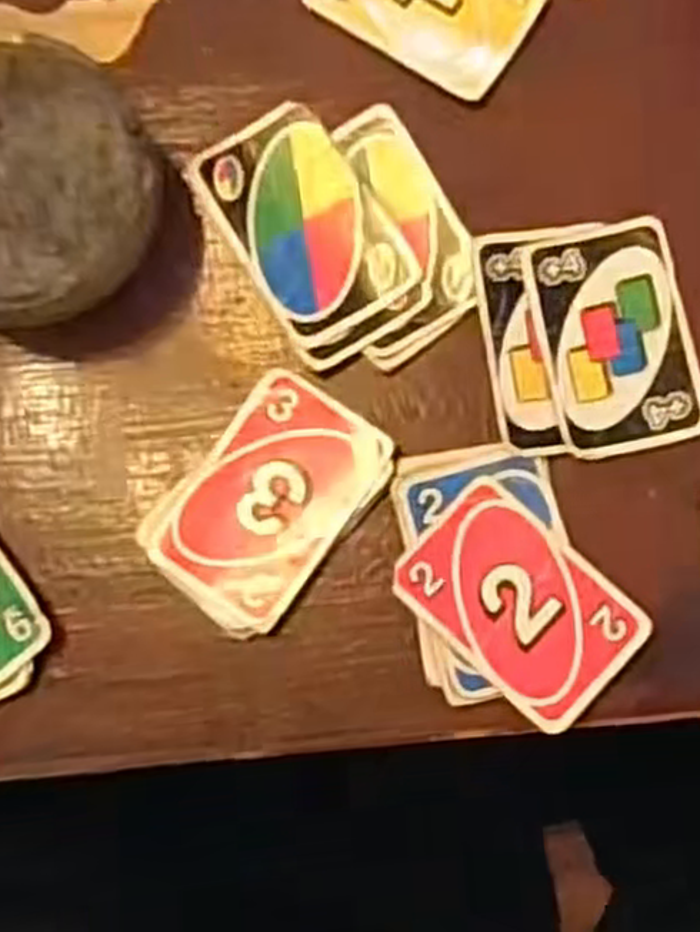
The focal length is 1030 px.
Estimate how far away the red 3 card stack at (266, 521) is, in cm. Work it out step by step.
Endpoints: (345, 405), (189, 601)
Physical span ≈ 9.1 cm
Span in the image = √((345 - 189)² + (601 - 405)²) = 251 px
Depth = focal length × physical span / span in the image = 1030 × 9.1 / 251 = 37.3 cm
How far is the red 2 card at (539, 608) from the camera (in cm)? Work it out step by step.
Endpoints: (430, 526), (608, 687)
Physical span ≈ 8.7 cm
Span in the image = √((608 - 430)² + (687 - 526)²) = 240 px
Depth = focal length × physical span / span in the image = 1030 × 8.7 / 240 = 37.3 cm
